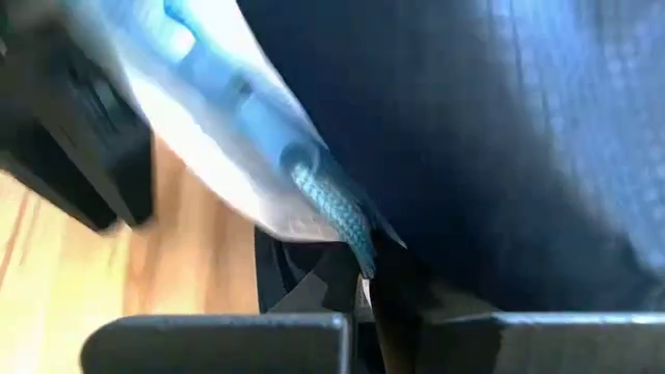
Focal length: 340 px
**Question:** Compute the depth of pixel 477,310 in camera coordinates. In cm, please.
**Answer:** About 5.9 cm from the camera.

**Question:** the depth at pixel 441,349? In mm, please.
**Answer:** Maybe 49 mm.

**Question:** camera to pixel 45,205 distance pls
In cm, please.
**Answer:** I'd say 22.5 cm.

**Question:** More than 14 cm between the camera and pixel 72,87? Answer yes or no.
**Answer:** No.

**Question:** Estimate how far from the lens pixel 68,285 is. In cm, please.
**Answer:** 20.6 cm.

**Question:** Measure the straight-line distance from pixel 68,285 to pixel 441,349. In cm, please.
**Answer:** Roughly 24.2 cm in a straight line.

